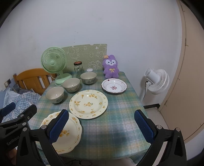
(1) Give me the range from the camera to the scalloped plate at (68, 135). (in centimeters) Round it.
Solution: About 27 centimeters.
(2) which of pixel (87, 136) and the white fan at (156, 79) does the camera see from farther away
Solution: The white fan at (156, 79) is the more distant one.
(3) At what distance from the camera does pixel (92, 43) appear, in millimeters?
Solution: Roughly 635 millimeters from the viewpoint.
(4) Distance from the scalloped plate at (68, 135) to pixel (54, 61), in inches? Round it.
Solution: 19 inches or so.
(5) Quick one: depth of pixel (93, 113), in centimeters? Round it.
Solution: Its depth is about 34 centimeters.
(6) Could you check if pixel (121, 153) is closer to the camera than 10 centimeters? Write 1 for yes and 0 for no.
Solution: 0
